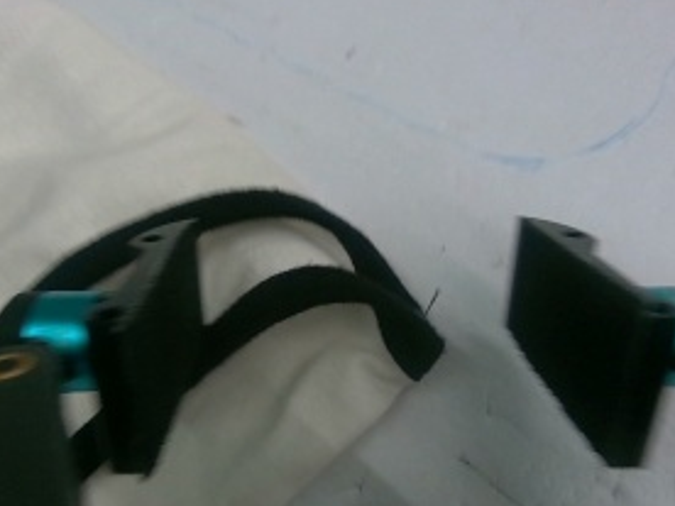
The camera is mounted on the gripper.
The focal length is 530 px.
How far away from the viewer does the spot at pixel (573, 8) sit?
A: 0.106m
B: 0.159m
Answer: B
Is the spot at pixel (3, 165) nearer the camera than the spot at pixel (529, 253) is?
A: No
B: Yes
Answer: A
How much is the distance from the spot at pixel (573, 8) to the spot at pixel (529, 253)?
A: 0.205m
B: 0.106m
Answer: B
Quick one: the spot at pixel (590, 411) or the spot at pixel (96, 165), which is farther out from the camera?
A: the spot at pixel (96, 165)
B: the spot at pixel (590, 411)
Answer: A
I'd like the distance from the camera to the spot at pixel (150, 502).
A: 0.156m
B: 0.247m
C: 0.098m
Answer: C
